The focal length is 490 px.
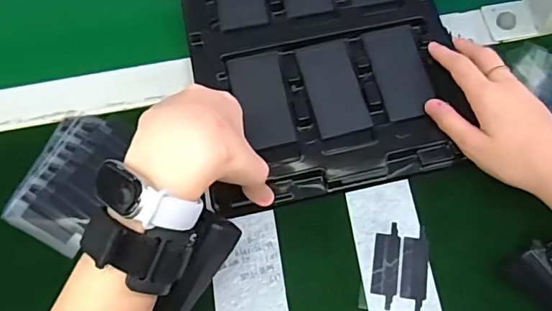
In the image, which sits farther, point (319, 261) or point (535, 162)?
point (319, 261)

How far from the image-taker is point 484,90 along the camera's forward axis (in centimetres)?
35.4

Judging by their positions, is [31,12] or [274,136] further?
[31,12]

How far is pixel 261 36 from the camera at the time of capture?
441 mm

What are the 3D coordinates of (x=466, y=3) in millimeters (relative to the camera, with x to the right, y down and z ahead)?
(201, -160, 506)

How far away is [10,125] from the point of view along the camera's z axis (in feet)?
1.46

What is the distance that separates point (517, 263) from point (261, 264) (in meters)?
0.19

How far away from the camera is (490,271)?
0.35 m

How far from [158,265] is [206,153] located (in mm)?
65

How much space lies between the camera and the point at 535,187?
0.33m

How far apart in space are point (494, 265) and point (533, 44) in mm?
216

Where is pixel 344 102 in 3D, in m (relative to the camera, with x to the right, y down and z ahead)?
(0.057, -0.044, 0.405)

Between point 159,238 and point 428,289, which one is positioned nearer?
point 159,238

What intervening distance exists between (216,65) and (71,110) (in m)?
0.13

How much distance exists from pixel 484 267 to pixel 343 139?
0.471 ft

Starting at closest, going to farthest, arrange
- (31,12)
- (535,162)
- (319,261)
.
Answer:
(535,162)
(319,261)
(31,12)

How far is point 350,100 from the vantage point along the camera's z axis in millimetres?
405

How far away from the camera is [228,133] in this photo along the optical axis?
300 millimetres

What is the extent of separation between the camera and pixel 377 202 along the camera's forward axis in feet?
1.26

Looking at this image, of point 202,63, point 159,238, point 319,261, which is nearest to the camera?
point 159,238

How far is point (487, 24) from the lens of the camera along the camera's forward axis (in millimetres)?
445

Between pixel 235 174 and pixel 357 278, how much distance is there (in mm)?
133

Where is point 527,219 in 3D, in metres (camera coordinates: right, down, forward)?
(0.184, 0.047, 0.347)
